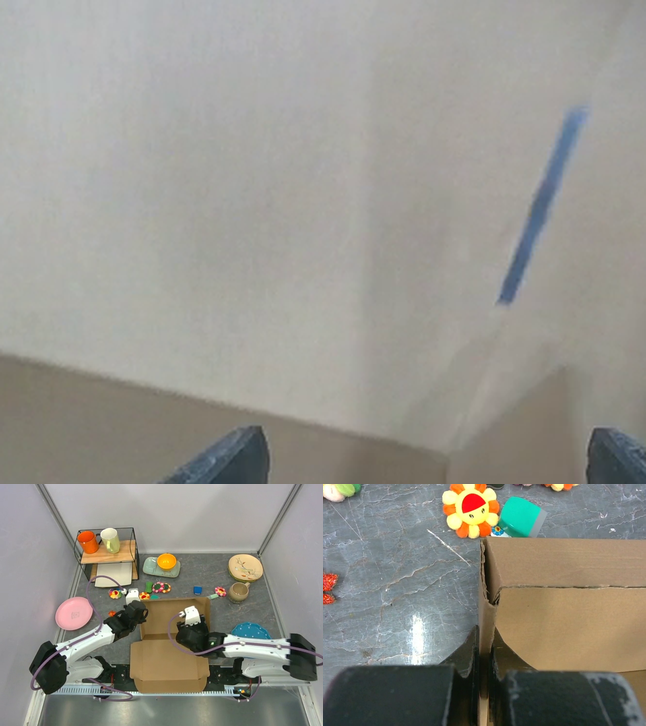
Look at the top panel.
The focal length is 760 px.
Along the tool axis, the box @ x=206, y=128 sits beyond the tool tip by nine centimetres.
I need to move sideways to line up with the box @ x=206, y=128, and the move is six centimetres to the left.
